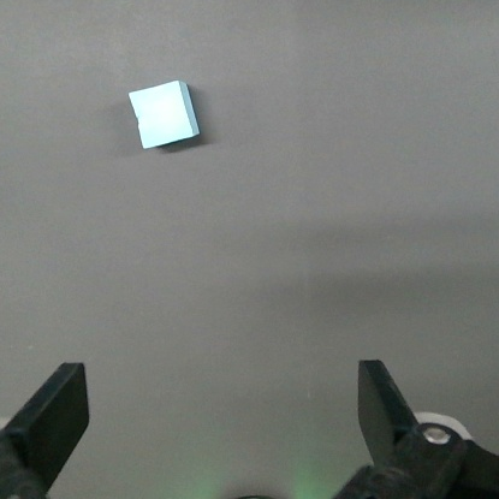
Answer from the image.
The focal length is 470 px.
Operator: What's the blue block's width in cm? Number only.
Robot: 6.2
